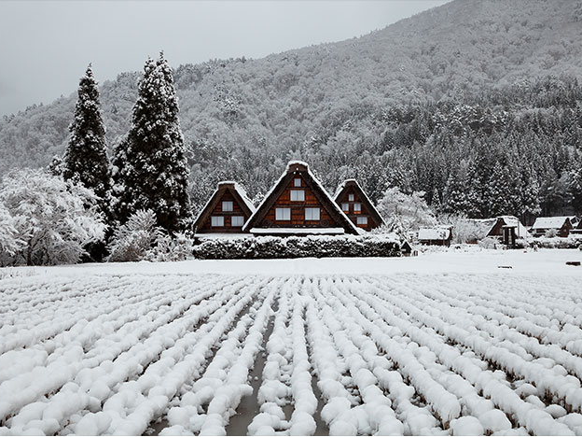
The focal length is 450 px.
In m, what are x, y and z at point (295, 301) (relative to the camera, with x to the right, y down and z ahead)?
(0.08, 1.60, 8.71)

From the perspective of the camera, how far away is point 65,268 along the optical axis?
17506 millimetres

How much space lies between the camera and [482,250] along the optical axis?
133ft

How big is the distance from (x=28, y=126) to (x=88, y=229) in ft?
197

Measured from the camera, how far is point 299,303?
8272 millimetres

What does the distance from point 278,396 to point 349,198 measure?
148ft

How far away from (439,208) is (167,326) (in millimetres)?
78271

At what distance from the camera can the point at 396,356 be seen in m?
4.46

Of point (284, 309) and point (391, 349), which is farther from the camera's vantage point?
point (284, 309)

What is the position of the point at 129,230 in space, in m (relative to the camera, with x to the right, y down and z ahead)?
(-8.36, 0.61, 23.36)

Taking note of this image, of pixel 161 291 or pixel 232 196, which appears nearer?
pixel 161 291

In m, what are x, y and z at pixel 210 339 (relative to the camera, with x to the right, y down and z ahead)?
(-0.94, 1.41, 5.27)

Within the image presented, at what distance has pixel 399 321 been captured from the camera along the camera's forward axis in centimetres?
622

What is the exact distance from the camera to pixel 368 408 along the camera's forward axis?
3.12 m

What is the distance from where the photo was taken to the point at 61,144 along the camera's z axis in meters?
60.9

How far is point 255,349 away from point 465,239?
6688 centimetres

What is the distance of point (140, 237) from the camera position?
22.3 meters

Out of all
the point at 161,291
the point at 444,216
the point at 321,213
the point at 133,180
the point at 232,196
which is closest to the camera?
the point at 161,291

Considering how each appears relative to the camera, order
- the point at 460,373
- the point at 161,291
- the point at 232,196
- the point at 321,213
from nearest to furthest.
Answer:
1. the point at 460,373
2. the point at 161,291
3. the point at 321,213
4. the point at 232,196

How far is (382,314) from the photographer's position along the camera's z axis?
694 centimetres

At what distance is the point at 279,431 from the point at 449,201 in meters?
76.4

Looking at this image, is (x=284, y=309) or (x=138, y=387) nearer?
(x=138, y=387)

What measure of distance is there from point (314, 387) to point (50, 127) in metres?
77.2
